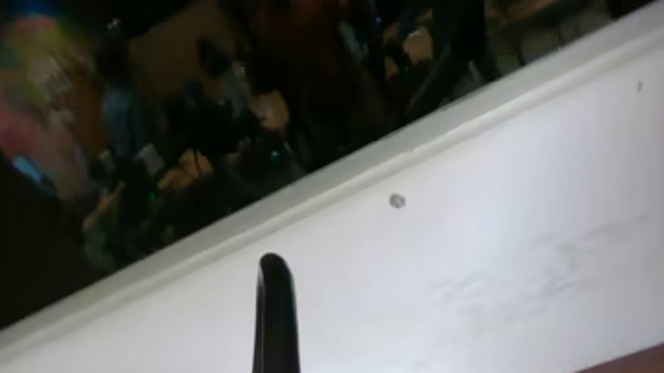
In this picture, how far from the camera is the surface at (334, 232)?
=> 739mm
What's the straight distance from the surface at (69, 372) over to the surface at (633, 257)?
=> 772mm
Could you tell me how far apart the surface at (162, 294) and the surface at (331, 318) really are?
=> 226mm
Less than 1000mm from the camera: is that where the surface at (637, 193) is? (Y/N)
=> Y
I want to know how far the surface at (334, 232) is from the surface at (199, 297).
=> 204mm
